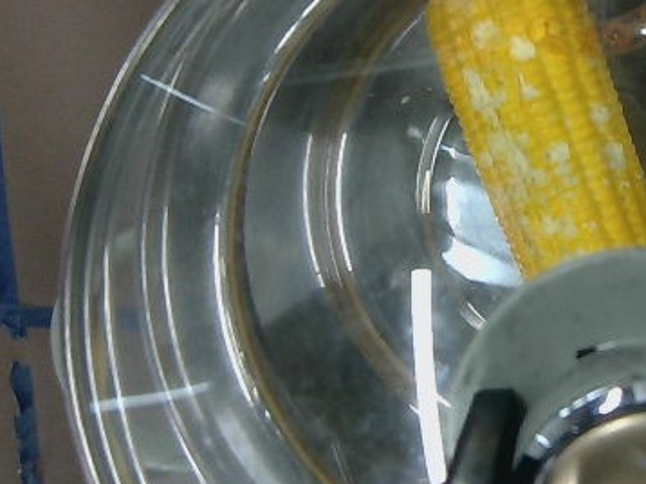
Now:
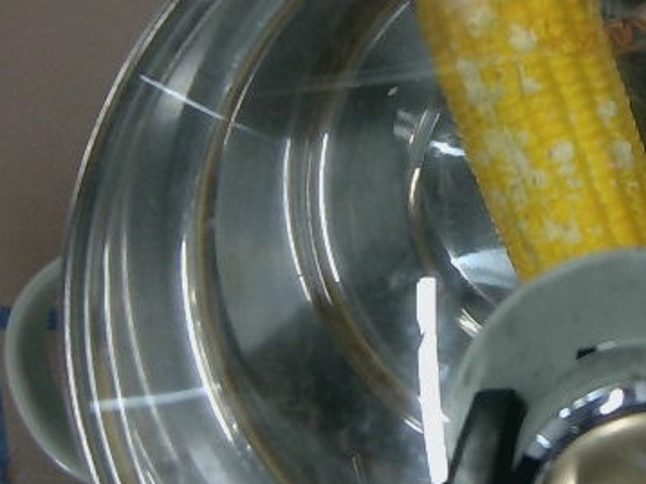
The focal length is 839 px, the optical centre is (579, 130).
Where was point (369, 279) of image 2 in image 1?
[382, 273]
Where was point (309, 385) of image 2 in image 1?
[327, 369]
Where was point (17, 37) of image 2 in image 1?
[55, 52]
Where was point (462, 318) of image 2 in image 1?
[466, 314]
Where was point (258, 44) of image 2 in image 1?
[285, 53]
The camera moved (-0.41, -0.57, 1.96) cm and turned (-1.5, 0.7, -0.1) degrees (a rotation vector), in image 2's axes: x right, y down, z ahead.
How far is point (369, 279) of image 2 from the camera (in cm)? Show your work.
Same point in image 1: (382, 273)
Lens distortion: small
Corrected for the turn = (382, 273) rotated by (1.5, -0.7, 0.1) degrees = (372, 251)
Disparity in y = 251 − 279 = -28 px
Pixels from centre = 251 − 130 = 121 px
Depth = (focal length × move down − pixels from centre × move ahead) / disparity = (839 × (-0.57) − 121 × 1.96) / (-28) = (-478.23 − 237.16) / (-28) = -715.39 / (-28) = 25.5 cm
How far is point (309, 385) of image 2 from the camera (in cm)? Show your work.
Same point in image 1: (327, 369)
Lens distortion: small
Corrected for the turn = (327, 369) rotated by (1.5, -0.7, 0.1) degrees = (317, 346)
Disparity in y = 346 − 385 = -39 px
Pixels from centre = 346 − 130 = 216 px
Depth = (focal length × move down − pixels from centre × move ahead) / disparity = (839 × (-0.57) − 216 × 1.96) / (-39) = (-478.23 − 423.36) / (-39) = -901.59 / (-39) = 23.1 cm
